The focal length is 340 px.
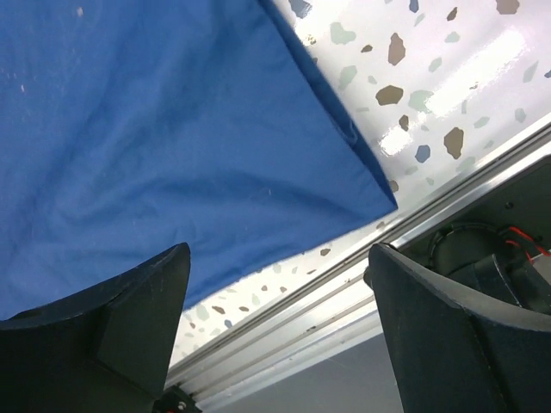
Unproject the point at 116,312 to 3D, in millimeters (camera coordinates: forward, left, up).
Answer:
(84, 42, -25)

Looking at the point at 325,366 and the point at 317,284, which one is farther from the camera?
the point at 325,366

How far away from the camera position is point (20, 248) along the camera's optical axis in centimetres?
49.7

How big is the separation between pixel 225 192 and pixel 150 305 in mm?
241

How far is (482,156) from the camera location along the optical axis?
10.95 inches

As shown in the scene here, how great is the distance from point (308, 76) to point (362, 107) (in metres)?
0.053

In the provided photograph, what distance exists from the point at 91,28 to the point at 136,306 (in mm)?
320

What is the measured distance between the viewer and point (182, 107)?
0.320 metres

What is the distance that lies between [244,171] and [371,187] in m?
0.120

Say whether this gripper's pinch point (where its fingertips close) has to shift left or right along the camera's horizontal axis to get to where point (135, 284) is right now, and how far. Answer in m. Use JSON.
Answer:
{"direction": "left", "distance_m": 0.041}

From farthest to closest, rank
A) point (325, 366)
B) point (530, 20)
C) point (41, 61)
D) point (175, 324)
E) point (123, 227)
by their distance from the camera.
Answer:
1. point (325, 366)
2. point (123, 227)
3. point (41, 61)
4. point (530, 20)
5. point (175, 324)

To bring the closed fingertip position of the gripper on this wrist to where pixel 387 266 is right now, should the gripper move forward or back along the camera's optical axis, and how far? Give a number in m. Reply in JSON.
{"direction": "back", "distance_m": 0.024}

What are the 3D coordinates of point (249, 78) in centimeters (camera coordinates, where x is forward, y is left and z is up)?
(28.7, 2.8, 11.3)

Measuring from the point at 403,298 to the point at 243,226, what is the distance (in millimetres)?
256

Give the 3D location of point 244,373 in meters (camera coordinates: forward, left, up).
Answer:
(0.502, 0.056, -0.242)

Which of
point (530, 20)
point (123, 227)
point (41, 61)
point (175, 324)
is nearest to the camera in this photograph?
point (175, 324)

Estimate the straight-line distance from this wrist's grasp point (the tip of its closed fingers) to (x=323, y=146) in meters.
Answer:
0.167

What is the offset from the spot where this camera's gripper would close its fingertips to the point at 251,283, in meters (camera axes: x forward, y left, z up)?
(0.269, 0.036, -0.071)

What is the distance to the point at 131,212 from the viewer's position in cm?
39.5

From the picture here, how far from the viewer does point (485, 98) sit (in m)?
0.259

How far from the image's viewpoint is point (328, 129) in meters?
0.285

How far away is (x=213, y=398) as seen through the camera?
1.819 feet

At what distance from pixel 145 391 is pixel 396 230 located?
0.916ft

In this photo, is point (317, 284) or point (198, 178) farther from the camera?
point (317, 284)

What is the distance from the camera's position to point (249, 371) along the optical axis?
0.497m

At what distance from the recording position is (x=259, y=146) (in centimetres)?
31.2

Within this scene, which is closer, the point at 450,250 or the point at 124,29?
the point at 450,250
